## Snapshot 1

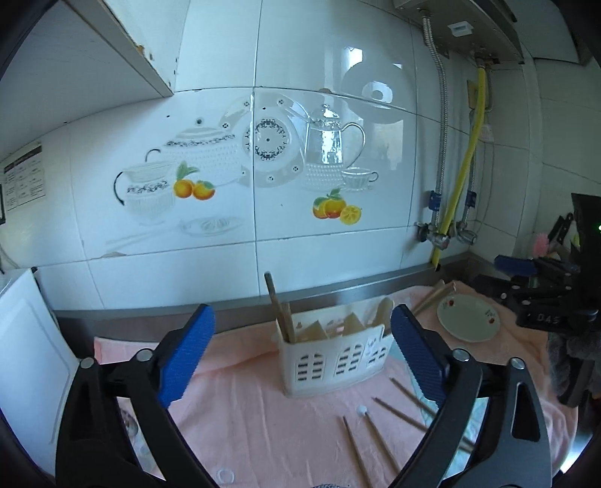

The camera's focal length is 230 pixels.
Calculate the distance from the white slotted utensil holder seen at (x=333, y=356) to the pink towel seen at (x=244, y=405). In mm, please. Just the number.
172

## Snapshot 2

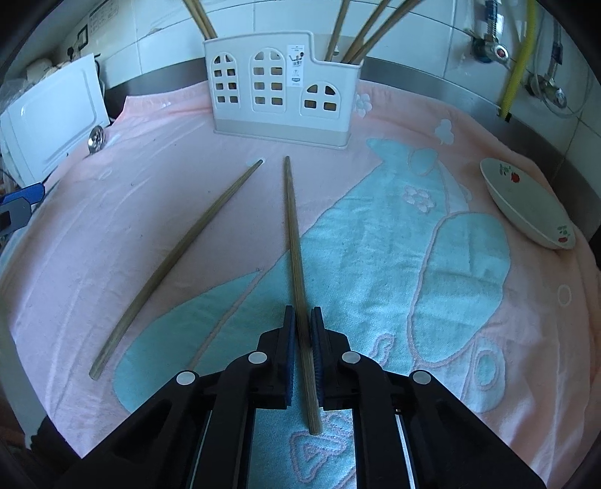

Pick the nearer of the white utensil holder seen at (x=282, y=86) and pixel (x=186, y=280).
pixel (x=186, y=280)

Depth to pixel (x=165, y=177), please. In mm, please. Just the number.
213

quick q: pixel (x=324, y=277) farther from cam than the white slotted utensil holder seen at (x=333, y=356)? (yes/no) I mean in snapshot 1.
Yes.

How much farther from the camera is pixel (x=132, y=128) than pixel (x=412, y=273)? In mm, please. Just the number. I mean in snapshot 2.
183

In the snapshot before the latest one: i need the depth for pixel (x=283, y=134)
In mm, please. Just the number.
328

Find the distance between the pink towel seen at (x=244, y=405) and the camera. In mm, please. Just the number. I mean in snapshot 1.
299

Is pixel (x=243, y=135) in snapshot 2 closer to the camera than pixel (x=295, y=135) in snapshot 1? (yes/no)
Yes.

